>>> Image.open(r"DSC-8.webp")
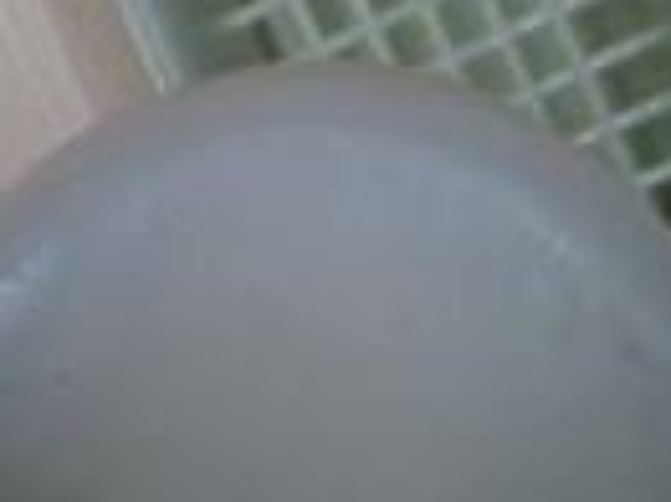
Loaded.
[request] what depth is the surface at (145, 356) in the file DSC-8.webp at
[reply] Estimated at 7.1 cm.
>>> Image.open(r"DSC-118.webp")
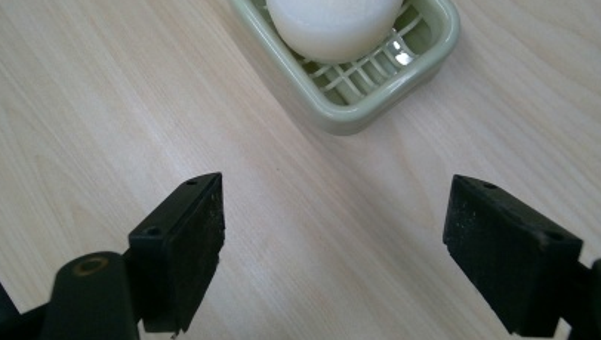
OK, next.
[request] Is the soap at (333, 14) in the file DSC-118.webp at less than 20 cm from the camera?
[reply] Yes.
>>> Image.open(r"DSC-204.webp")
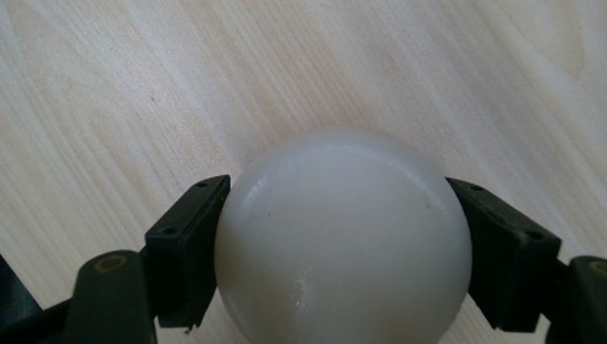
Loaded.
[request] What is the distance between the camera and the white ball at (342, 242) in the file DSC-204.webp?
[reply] About 7.1 cm.
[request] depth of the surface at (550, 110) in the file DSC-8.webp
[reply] The surface at (550, 110) in the file DSC-8.webp sits about 17.9 cm away.
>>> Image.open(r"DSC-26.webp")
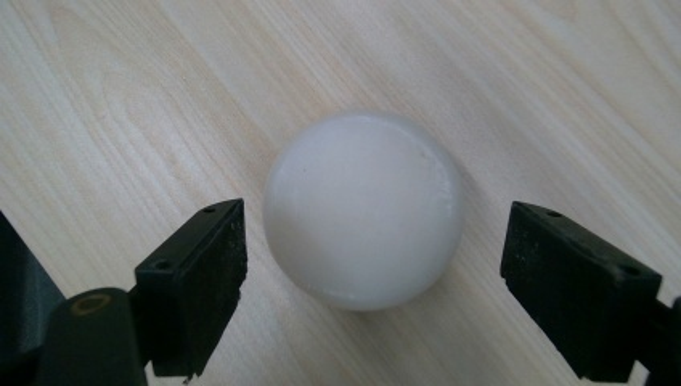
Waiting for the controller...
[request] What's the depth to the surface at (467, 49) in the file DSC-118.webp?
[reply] 18.3 cm from the camera.
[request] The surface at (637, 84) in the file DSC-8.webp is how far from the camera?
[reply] Close to 17.8 cm.
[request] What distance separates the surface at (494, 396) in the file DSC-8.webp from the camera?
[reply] The surface at (494, 396) in the file DSC-8.webp sits about 7.3 cm away.
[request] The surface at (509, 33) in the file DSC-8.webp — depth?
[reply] Its depth is about 17.6 cm.
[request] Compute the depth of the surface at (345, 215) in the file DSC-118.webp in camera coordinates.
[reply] I'd say 18.7 cm.
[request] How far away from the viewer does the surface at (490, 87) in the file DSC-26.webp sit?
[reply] Somewhere near 14.4 cm.
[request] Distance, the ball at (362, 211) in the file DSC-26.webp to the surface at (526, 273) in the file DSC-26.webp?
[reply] The distance is about 4.7 cm.
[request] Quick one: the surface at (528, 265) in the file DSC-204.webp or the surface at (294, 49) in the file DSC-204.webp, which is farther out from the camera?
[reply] The farther one is the surface at (294, 49) in the file DSC-204.webp.
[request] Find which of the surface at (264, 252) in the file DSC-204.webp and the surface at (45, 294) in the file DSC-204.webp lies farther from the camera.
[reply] Looks like the surface at (45, 294) in the file DSC-204.webp.
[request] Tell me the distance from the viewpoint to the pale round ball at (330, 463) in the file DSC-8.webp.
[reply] The pale round ball at (330, 463) in the file DSC-8.webp sits about 7.2 cm away.
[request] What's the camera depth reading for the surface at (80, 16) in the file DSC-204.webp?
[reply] That's 12.2 cm.
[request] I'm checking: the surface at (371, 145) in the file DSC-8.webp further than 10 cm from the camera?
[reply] No.
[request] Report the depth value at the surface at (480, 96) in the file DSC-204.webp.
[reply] That's 12.0 cm.
